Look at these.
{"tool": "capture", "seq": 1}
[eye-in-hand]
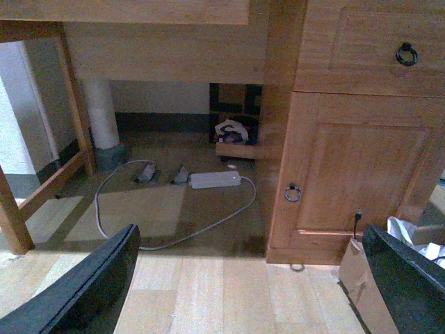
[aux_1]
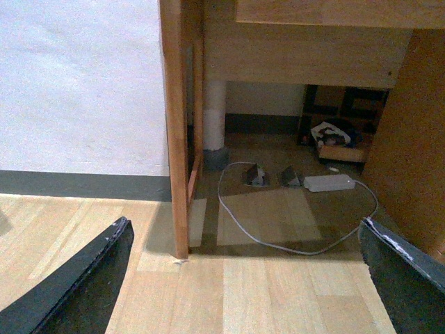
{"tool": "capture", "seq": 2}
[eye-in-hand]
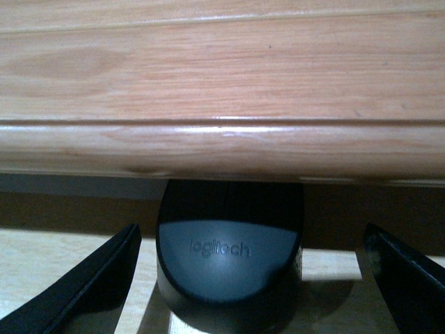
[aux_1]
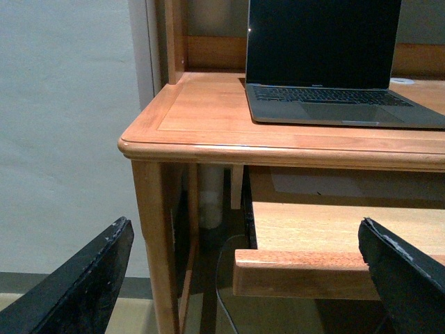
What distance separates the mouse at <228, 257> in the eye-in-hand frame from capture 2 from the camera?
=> Approximately 95 millimetres.
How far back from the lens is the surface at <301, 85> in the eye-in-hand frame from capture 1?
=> Approximately 566 millimetres.
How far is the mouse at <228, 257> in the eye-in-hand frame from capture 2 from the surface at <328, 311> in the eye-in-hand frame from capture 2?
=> Approximately 49 millimetres.
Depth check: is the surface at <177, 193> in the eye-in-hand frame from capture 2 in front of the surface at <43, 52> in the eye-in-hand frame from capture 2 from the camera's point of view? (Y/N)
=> N.
